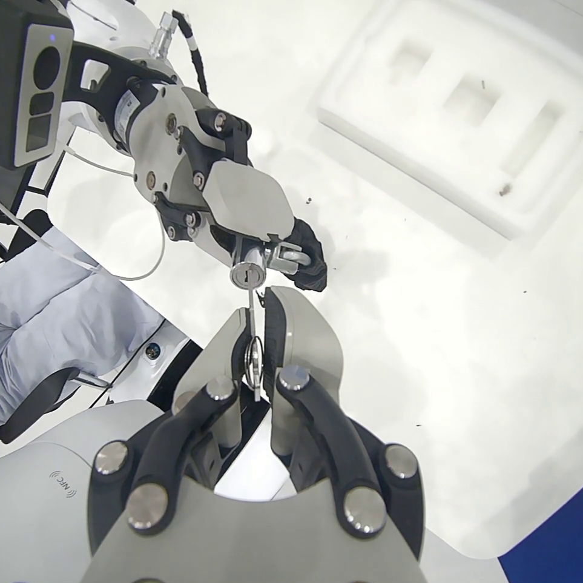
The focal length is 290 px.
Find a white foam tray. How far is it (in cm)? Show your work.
Position in the image: (470, 120)
Edge pixels: (422, 182), (522, 22)
Size in pixels = √((522 - 422)² + (182 - 22)²) = 189 px
Real size ≈ 21.9 cm
Distance from the camera = focal length × real size / size in pixels = 290 × 21.9 / 189 = 33.6 cm
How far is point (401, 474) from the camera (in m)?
0.067
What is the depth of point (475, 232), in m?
0.362
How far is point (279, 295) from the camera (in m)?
0.116
